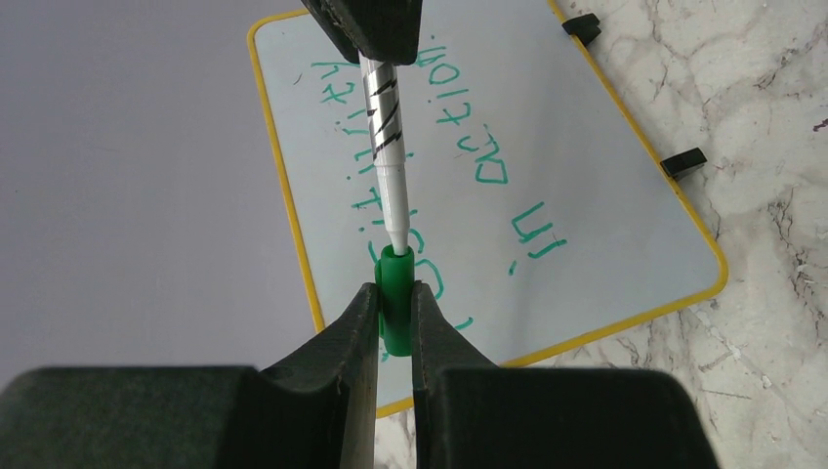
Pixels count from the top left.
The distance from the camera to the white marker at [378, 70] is 11.6 cm.
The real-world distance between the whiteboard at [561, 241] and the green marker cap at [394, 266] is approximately 19.1 cm.
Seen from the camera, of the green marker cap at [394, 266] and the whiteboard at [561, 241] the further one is the whiteboard.
